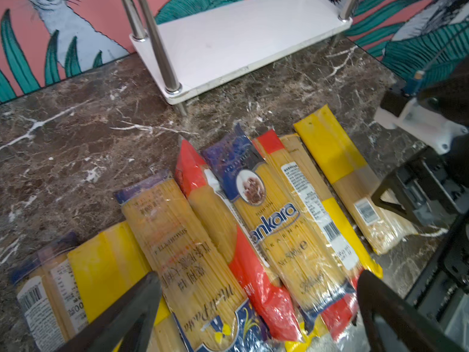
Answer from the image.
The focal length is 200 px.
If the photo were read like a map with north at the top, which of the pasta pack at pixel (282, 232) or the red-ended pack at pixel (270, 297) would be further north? The pasta pack
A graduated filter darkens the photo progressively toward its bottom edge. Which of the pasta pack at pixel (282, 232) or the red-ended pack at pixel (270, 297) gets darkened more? The red-ended pack
